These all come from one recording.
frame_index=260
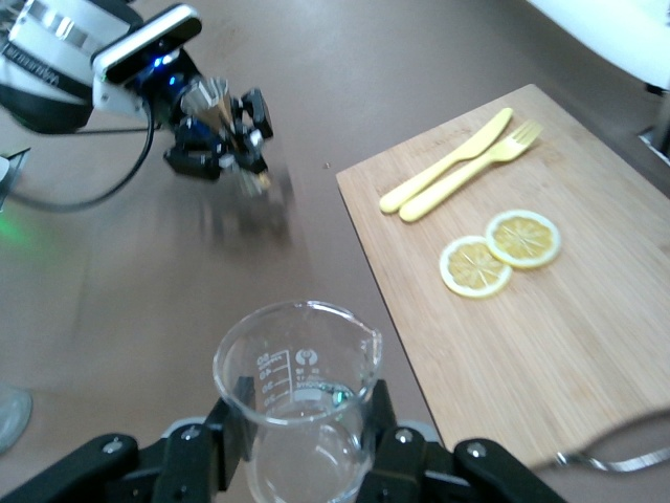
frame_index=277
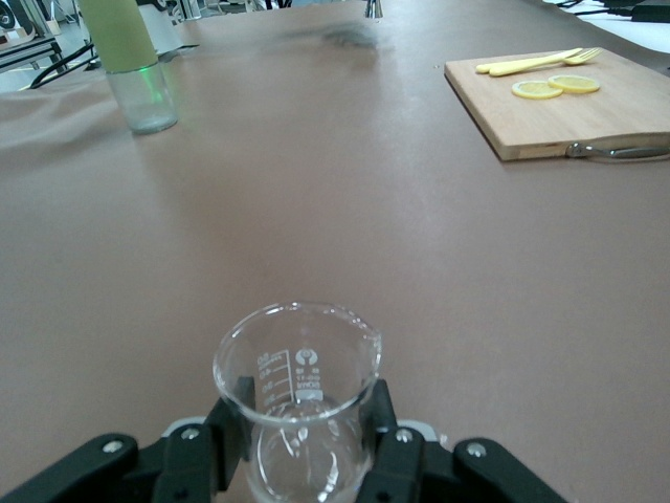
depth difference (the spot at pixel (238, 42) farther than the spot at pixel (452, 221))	29.8 in
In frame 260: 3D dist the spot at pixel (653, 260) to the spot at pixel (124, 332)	20.2 in
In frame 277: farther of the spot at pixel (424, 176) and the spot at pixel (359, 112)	The spot at pixel (359, 112)
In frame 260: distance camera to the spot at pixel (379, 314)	14.3 in
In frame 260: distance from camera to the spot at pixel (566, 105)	16.4 in
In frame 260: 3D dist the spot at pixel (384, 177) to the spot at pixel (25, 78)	13.3 in
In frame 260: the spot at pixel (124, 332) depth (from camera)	18.2 in
